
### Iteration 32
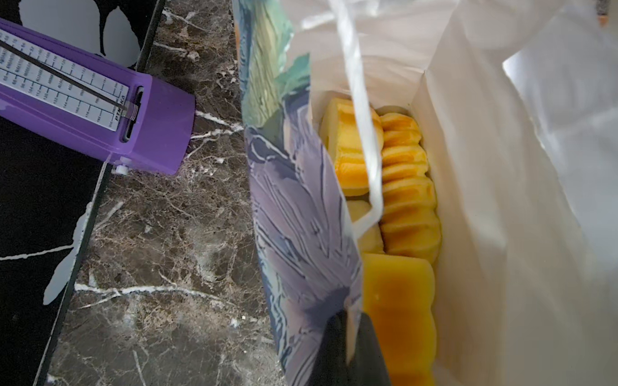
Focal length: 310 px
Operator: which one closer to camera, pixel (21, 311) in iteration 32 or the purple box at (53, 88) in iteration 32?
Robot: The purple box at (53, 88) in iteration 32

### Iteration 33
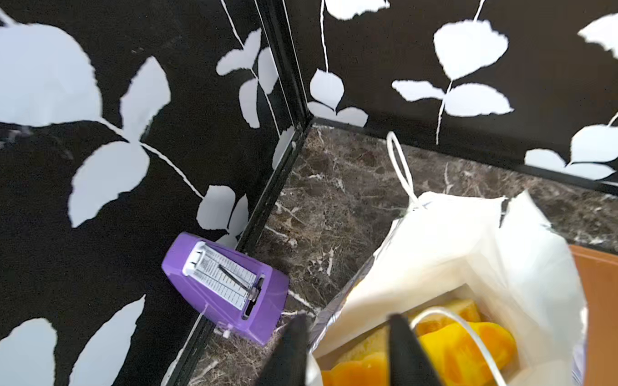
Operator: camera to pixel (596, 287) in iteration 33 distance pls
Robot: 41.3 centimeters
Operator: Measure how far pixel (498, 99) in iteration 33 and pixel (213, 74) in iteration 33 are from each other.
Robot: 43.8 centimeters
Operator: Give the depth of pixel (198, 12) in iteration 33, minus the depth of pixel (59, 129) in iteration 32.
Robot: 9.0 centimeters
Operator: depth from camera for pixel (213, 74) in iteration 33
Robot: 42.4 centimeters
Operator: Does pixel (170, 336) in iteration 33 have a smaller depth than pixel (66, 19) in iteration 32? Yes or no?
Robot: No
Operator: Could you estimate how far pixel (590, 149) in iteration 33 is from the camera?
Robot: 45.6 centimeters
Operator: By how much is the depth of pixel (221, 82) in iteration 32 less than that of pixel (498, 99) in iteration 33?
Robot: 7.4 centimeters
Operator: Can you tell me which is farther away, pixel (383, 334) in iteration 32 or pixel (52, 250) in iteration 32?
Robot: Pixel (52, 250) in iteration 32
